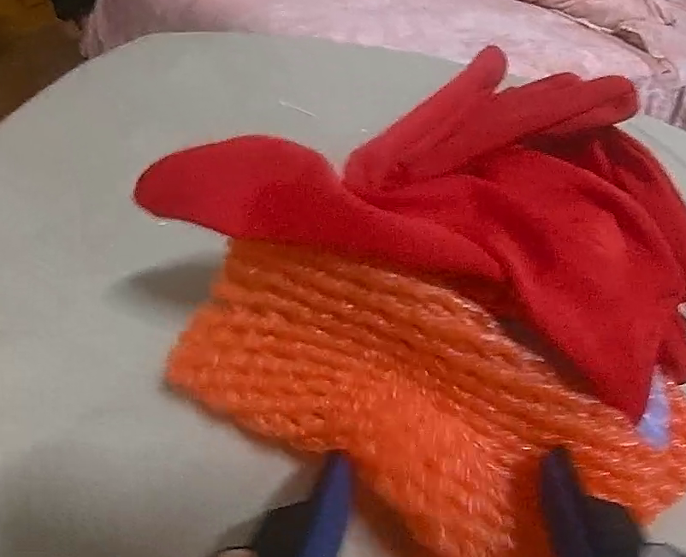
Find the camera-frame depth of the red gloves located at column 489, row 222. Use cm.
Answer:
Looks like 12.7cm.
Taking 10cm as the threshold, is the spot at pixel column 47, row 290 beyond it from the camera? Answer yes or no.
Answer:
yes
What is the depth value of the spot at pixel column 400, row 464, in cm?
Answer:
About 11.3cm from the camera.
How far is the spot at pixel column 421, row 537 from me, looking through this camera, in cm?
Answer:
Its depth is about 10.6cm.
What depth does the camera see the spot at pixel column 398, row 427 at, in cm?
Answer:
Somewhere near 11.7cm.
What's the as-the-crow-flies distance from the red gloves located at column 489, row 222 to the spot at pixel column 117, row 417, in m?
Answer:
They're about 0.118m apart.
